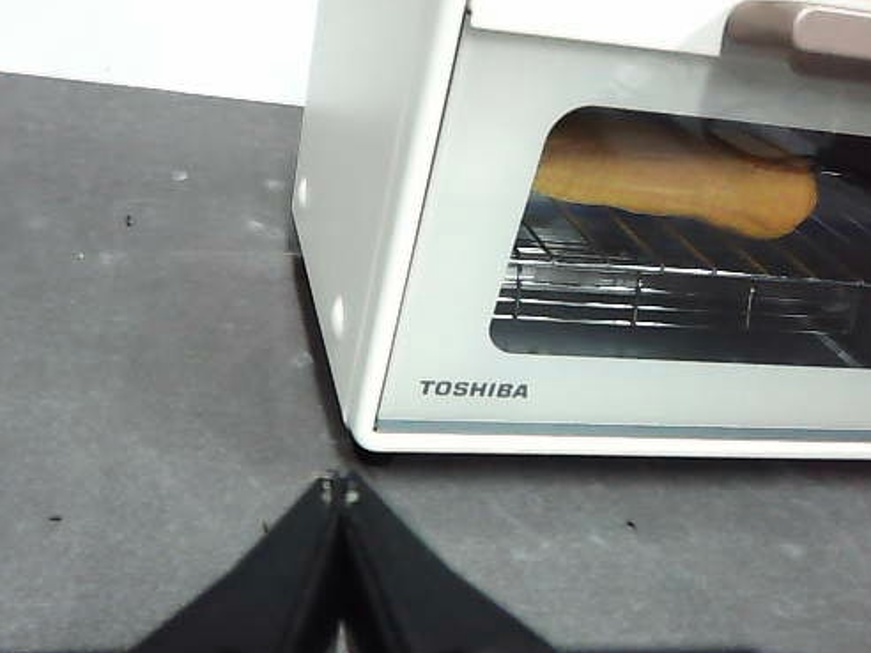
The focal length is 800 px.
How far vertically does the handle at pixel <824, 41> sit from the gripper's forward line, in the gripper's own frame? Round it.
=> 7 cm up
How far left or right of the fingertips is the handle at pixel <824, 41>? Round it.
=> 12 cm to the right
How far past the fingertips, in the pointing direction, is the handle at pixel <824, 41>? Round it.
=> 11 cm
